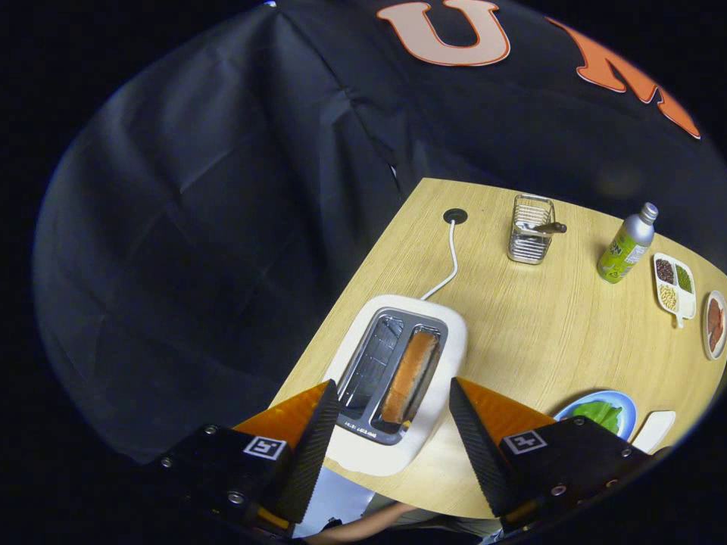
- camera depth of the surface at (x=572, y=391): 22.8 centimetres
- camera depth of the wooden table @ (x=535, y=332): 31.4 centimetres
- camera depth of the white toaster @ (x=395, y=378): 20.4 centimetres
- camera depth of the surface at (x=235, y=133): 51.7 centimetres
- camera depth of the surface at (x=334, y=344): 43.2 centimetres
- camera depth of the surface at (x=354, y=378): 22.7 centimetres
